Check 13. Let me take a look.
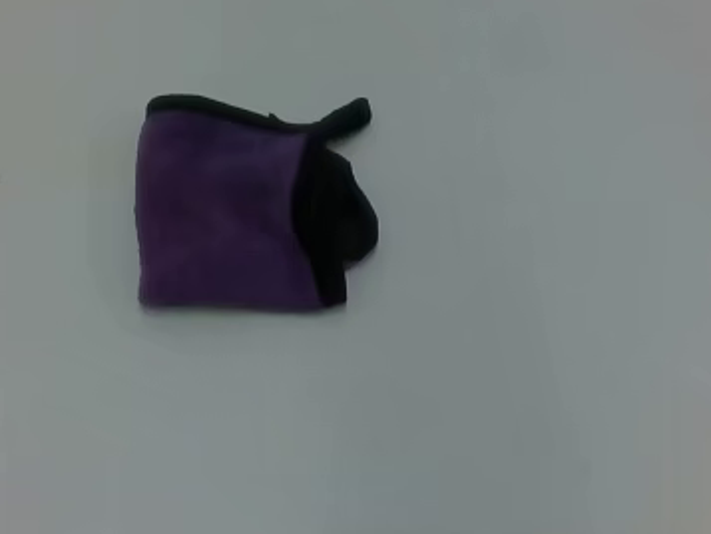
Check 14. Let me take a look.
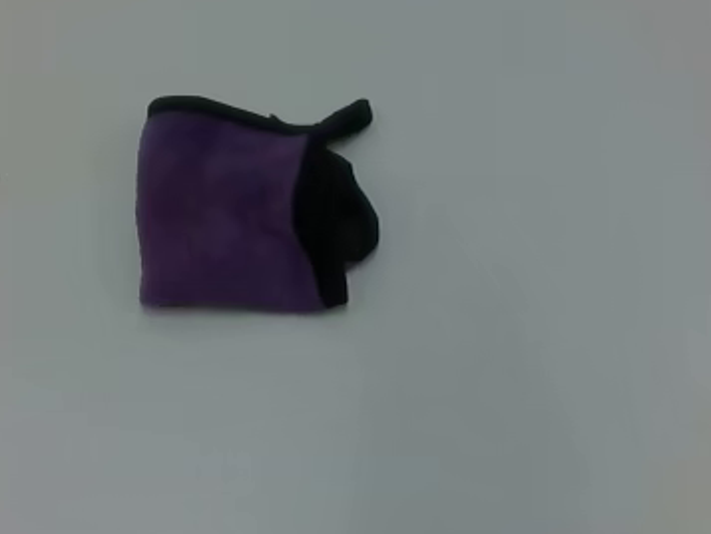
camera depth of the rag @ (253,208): 57cm.
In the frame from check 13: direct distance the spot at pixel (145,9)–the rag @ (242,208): 15cm.
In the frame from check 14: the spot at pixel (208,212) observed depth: 57cm.
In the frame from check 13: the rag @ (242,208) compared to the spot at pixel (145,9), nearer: The rag @ (242,208).
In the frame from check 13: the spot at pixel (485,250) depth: 58cm.
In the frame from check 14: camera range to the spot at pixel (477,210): 60cm.
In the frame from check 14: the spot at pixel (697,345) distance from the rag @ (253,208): 21cm.
